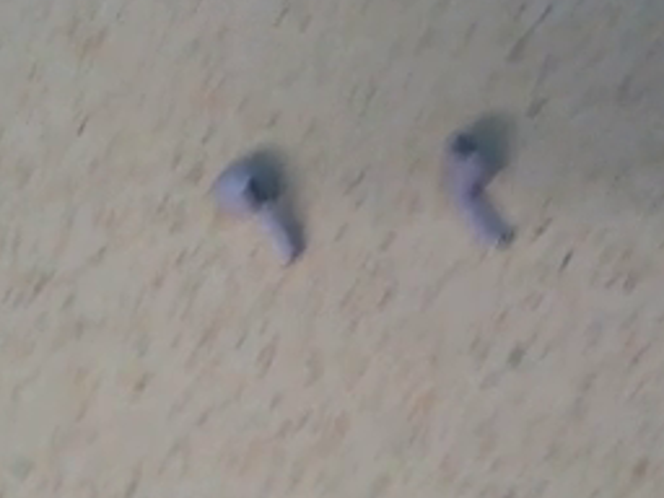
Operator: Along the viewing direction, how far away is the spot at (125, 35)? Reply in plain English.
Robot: The spot at (125, 35) lies at roughly 33 centimetres from the camera.
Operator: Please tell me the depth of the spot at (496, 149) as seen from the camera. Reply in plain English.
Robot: The estimated depth of the spot at (496, 149) from the camera is 27 centimetres.
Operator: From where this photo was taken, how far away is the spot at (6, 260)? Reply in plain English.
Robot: The spot at (6, 260) lies at roughly 33 centimetres from the camera.
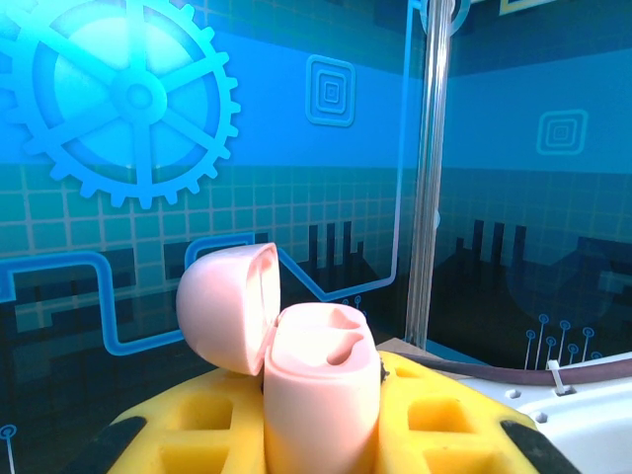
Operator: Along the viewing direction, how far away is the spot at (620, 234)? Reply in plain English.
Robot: The spot at (620, 234) lies at roughly 62 centimetres from the camera.
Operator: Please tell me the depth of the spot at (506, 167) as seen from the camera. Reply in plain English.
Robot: The estimated depth of the spot at (506, 167) from the camera is 75 centimetres.
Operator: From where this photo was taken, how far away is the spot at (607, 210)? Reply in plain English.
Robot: The spot at (607, 210) lies at roughly 63 centimetres from the camera.
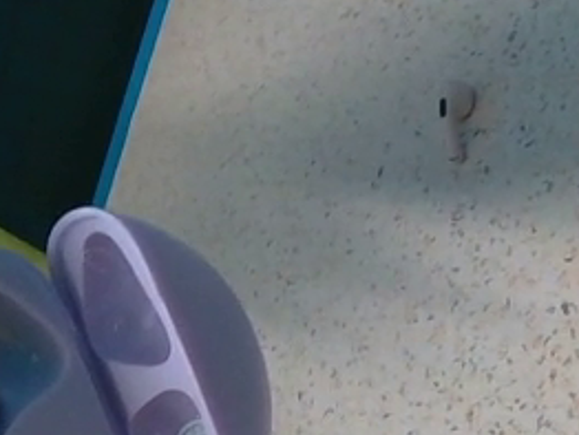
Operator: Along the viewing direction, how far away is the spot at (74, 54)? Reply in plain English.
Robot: The spot at (74, 54) lies at roughly 79 centimetres from the camera.
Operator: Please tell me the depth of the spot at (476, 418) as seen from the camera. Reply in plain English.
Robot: The estimated depth of the spot at (476, 418) from the camera is 28 centimetres.
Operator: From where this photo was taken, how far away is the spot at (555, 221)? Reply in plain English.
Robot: The spot at (555, 221) lies at roughly 28 centimetres from the camera.
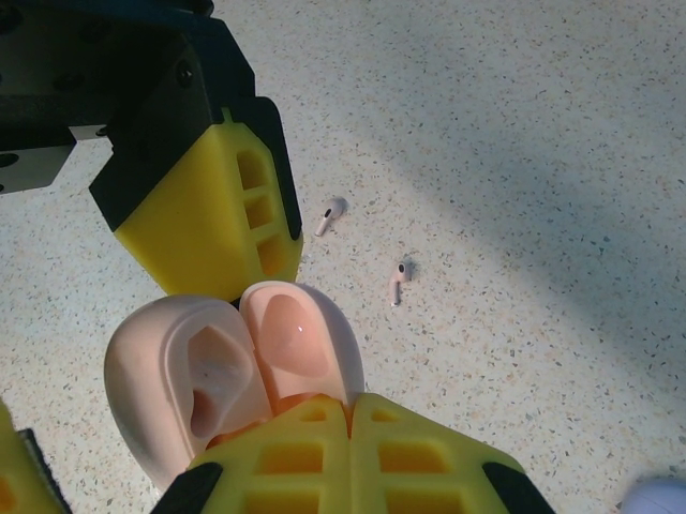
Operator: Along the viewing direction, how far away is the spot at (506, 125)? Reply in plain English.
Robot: The spot at (506, 125) lies at roughly 34 centimetres from the camera.
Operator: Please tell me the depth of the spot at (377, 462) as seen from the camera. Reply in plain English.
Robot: The estimated depth of the spot at (377, 462) from the camera is 6 centimetres.
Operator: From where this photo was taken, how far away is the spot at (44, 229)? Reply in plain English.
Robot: The spot at (44, 229) lies at roughly 41 centimetres from the camera.
